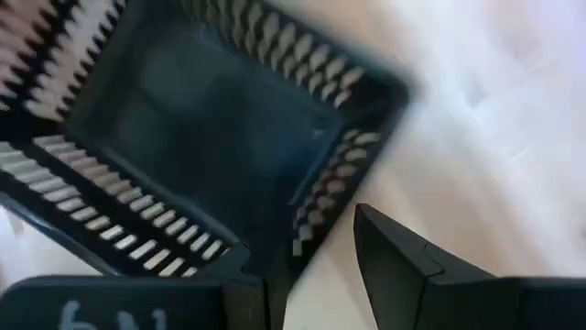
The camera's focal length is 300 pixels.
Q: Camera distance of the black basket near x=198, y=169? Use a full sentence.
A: The camera is separated from the black basket near x=198, y=169 by 17.1 cm.
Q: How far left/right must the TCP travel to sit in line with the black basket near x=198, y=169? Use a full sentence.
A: The side-to-side move that centers the gripper on the black basket near x=198, y=169 is 6.7 cm to the left.
